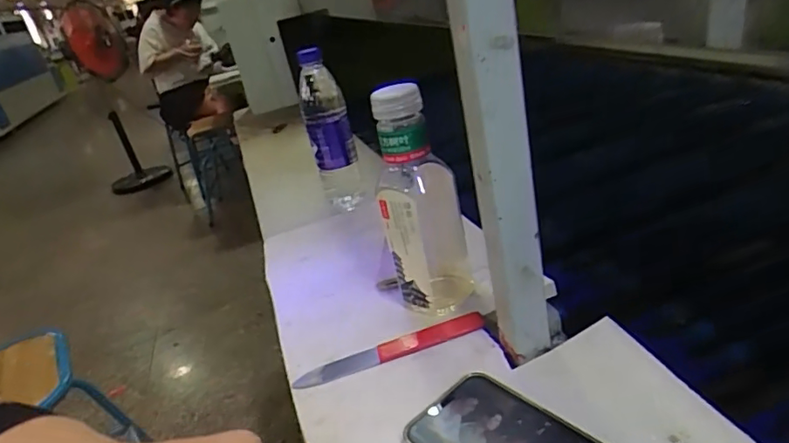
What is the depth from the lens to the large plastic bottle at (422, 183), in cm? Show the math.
Edge pixels: (397, 83), (441, 313)
True size parallel to the image plane ≈ 21.1 cm
Size in pixels = √((441 − 397)² + (313 − 83)²) = 234 px
Focal length ≈ 550 px
Distance from the camera = focal length × true size / size in pixels = 550 × 21.1 / 234 = 49.6 cm
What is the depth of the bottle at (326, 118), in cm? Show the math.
Edge pixels: (305, 48), (353, 209)
True size parallel to the image plane ≈ 24.5 cm
Size in pixels = √((353 − 305)² + (209 − 48)²) = 168 px
Distance from the camera = focal length × true size / size in pixels = 550 × 24.5 / 168 = 80.2 cm
